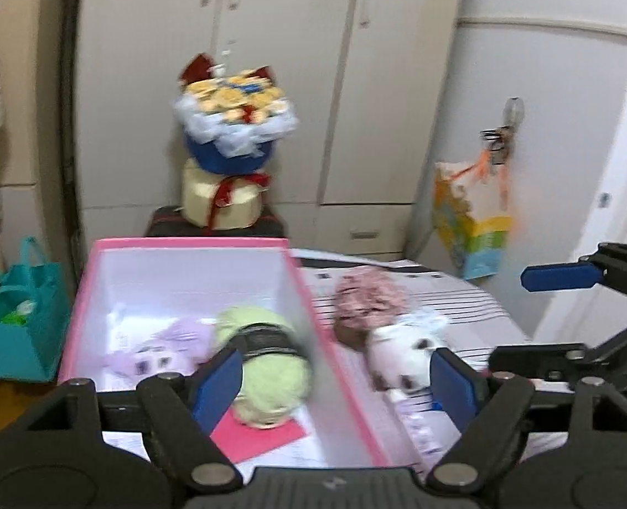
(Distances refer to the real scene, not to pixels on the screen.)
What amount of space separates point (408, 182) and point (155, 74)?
0.851m

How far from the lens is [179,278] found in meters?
0.444

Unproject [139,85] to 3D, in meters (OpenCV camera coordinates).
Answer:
(-0.439, -0.423, 0.914)

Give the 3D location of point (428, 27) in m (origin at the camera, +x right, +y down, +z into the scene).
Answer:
(0.333, -0.675, 1.064)

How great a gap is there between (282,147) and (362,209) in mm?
349

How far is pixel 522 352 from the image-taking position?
184 mm

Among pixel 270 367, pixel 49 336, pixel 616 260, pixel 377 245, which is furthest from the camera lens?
pixel 377 245

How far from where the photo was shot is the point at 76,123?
0.900 metres

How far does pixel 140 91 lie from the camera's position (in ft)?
3.027

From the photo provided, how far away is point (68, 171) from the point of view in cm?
103.5

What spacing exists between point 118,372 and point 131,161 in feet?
2.571

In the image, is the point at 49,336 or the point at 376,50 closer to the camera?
the point at 49,336

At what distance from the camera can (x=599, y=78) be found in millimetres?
647

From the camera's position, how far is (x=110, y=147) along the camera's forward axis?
0.967m

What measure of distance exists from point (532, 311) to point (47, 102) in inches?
57.06

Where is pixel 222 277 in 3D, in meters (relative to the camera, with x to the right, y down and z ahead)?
(-0.102, 0.025, 0.457)

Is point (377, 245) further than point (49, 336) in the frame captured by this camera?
Yes

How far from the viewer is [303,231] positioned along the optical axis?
51.09 inches

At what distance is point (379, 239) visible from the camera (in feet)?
4.646

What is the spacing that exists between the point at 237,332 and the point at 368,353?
0.523ft

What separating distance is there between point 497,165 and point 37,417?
1047 mm

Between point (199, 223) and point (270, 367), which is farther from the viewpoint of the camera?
point (199, 223)

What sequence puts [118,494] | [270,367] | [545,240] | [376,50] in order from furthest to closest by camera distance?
[376,50], [545,240], [270,367], [118,494]
